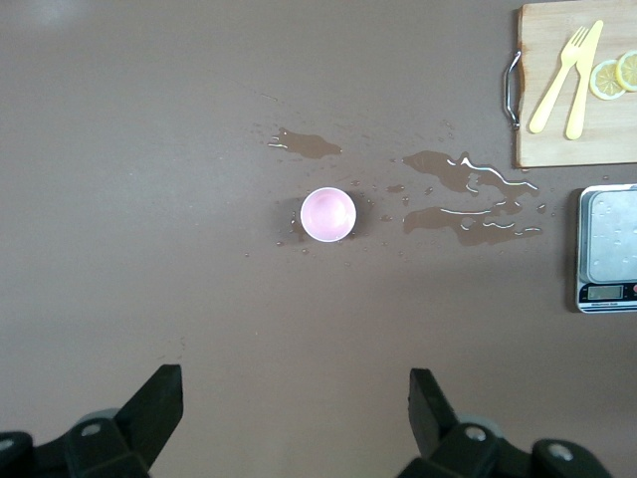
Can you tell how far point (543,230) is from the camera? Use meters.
I'd estimate 0.621 meters.
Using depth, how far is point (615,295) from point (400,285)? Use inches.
About 13.3 inches.
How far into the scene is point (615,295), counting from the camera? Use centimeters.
It's 60.8 centimeters away.
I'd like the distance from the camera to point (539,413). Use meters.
Depth: 0.660 meters.
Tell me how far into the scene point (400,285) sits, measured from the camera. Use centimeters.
Maybe 63.7 centimeters.
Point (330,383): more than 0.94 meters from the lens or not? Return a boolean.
False
